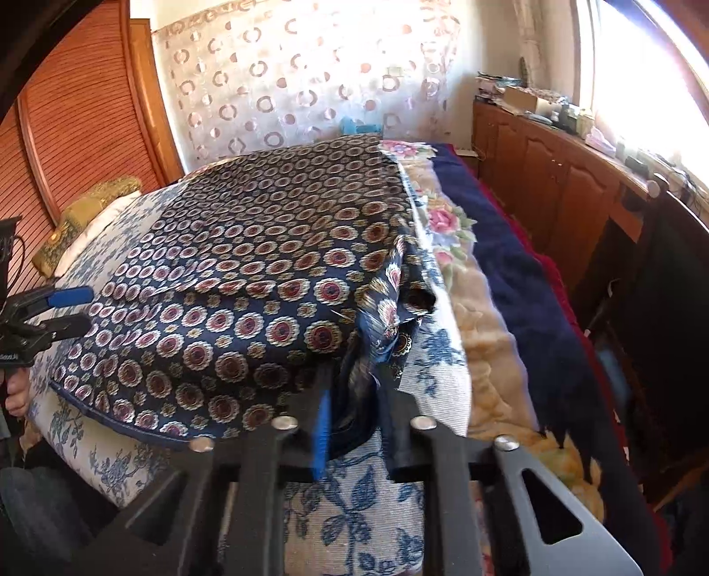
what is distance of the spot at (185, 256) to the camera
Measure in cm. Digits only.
23.3
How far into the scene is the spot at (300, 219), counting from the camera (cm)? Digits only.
23.5
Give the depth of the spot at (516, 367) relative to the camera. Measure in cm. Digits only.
41.1
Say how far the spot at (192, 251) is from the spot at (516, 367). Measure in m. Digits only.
0.496
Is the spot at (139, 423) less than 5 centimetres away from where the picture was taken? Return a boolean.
false
